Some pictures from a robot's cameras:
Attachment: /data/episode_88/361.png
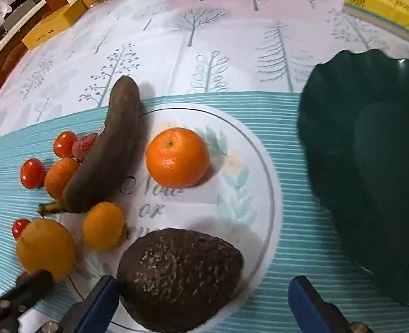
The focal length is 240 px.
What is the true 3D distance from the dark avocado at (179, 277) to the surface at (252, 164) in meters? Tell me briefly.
Looks like 0.104m.
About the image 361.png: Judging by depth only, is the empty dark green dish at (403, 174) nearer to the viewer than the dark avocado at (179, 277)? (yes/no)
no
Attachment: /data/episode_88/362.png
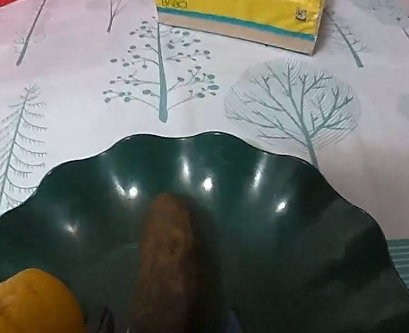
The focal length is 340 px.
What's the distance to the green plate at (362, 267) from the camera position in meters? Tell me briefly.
0.145m, roughly.
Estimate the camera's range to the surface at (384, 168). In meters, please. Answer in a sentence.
It's roughly 0.199m from the lens.
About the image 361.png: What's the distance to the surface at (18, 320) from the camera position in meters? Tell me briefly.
Depth: 0.081m.
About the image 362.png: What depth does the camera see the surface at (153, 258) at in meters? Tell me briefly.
Roughly 0.139m from the viewpoint.
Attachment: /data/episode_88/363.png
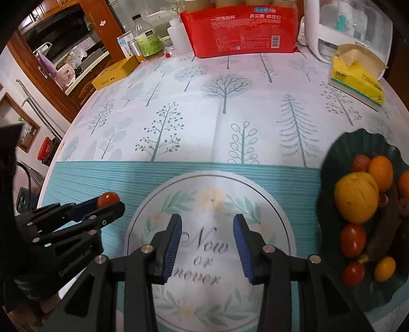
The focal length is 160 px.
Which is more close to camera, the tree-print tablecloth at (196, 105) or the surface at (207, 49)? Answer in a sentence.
The tree-print tablecloth at (196, 105) is in front.
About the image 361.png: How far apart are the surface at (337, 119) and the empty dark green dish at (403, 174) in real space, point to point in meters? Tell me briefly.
About 0.070m.
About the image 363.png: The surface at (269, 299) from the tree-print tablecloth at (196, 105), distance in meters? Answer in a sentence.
I get 0.270m.
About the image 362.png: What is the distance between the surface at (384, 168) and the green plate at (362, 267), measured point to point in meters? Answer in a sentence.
It comes to 0.082m.
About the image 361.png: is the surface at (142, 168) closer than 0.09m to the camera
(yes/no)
no
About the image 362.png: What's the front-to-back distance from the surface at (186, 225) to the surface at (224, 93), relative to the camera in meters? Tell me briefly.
by 0.082m
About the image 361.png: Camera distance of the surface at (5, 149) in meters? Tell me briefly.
About 0.287m.
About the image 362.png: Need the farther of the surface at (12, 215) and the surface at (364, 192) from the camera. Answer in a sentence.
It would be the surface at (364, 192).
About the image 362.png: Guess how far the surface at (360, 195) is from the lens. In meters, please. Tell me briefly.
Roughly 0.189m from the viewpoint.
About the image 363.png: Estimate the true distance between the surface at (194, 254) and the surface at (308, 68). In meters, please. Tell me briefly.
Approximately 0.422m.
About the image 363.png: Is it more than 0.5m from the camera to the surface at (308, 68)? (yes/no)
no
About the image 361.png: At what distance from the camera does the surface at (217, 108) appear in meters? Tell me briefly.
Roughly 0.211m.
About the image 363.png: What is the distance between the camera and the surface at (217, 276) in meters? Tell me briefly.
Roughly 0.135m from the viewpoint.
